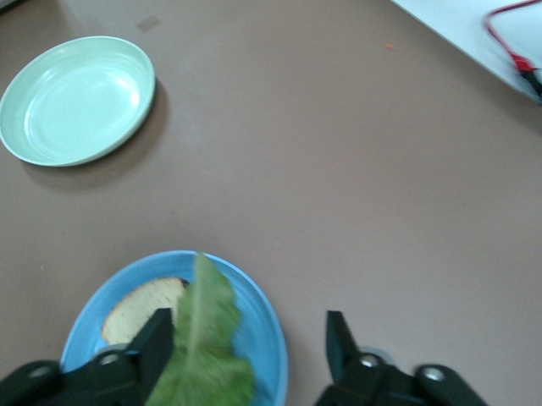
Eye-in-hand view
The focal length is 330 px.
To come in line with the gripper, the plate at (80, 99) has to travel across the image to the right.
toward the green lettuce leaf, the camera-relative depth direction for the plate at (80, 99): closer
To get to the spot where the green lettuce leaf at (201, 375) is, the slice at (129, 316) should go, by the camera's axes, 0.075 m right, 0.035 m down and 0.037 m back.
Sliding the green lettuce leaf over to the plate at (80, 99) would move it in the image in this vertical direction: up.
